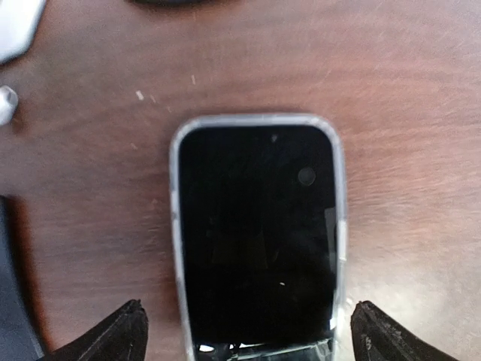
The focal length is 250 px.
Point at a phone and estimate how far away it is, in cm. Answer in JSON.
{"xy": [259, 225], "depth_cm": 10.9}
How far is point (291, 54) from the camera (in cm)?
12.4
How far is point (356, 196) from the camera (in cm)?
12.1
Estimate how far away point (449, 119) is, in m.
0.127
